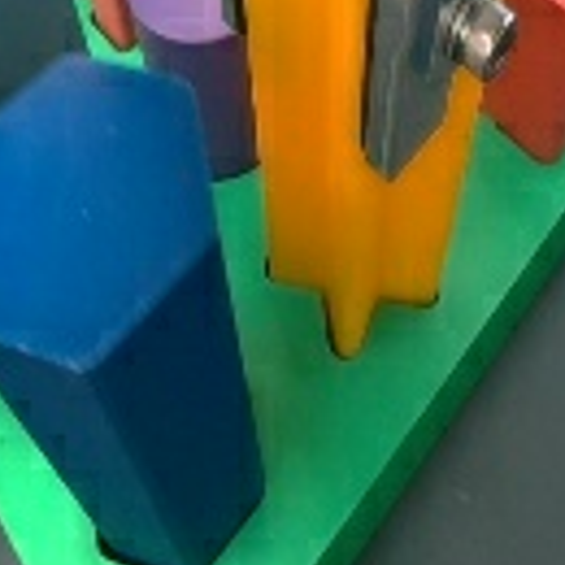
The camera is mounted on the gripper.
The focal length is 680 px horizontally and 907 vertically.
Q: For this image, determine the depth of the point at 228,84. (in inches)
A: about 8.2 inches
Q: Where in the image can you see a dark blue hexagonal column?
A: 128,310
